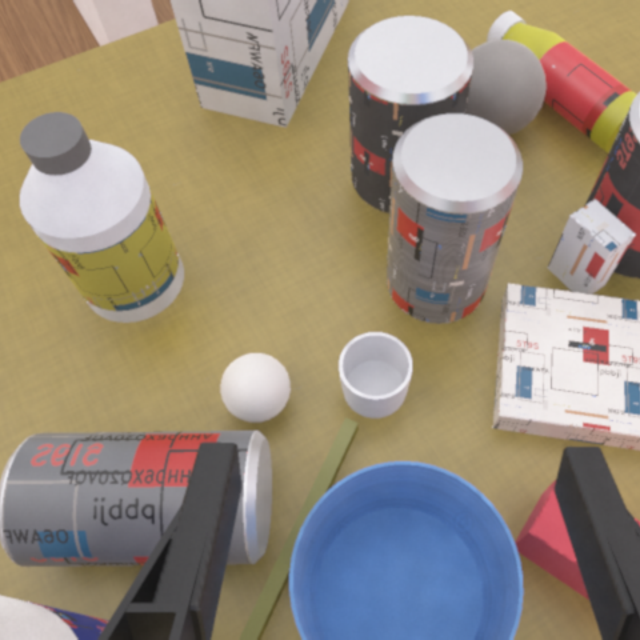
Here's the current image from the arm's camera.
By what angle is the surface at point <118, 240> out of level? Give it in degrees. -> 89 degrees
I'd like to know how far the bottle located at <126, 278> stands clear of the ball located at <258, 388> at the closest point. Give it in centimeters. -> 7.3 cm
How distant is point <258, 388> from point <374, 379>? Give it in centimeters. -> 7.6 cm
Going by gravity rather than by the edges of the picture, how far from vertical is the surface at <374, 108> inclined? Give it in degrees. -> 0 degrees
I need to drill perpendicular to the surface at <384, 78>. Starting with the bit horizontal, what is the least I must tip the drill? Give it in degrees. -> 90 degrees
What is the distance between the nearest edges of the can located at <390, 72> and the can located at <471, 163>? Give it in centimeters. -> 2.2 cm
